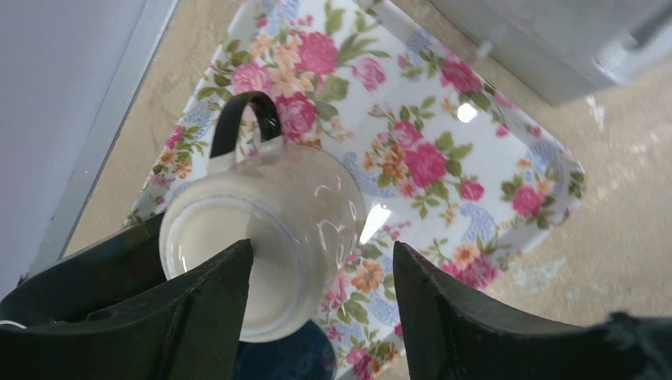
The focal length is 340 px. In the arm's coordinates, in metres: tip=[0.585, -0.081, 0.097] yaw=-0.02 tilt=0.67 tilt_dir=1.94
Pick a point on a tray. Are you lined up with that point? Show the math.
Tray: pixel (467, 177)
Where the gripper would land, going straight down: (322, 248)
Gap right in the picture: about 0.063 m
Gap up in the picture: about 0.021 m
Picture right, in the arm's axes = (cos(yaw), sin(yaw)) = (cos(-0.02), sin(-0.02)) = (1.000, -0.020)
Picture up, in the arm's axes = (-sin(yaw), cos(yaw)) = (0.020, 1.000)
Move = gap right * picture right + gap up * picture up = 0.063 * (1.000, -0.020) + 0.021 * (0.020, 1.000) = (0.063, 0.020) m
Target = tip + move = (0.585, -0.081) + (0.063, 0.020) = (0.648, -0.061) m
Length of the move = sqrt(0.063^2 + 0.020^2) = 0.066 m
Lined up (within 0.02 m)? 0.066 >= 0.02, so no
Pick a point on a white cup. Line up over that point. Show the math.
White cup: pixel (278, 199)
Where the gripper would land, going straight down: (322, 248)
Gap right in the picture: about -0.015 m
Gap up in the picture: about 0.023 m
Picture right, in the arm's axes = (cos(yaw), sin(yaw)) = (cos(-0.02), sin(-0.02)) = (1.000, -0.020)
Picture up, in the arm's axes = (-sin(yaw), cos(yaw)) = (0.020, 1.000)
Move = gap right * picture right + gap up * picture up = -0.015 * (1.000, -0.020) + 0.023 * (0.020, 1.000) = (-0.015, 0.023) m
Target = tip + move = (0.585, -0.081) + (-0.015, 0.023) = (0.570, -0.058) m
Length of the move = sqrt((-0.015)^2 + 0.023^2) = 0.027 m
Lined up already (within 0.02 m)? 0.027 >= 0.02, so no
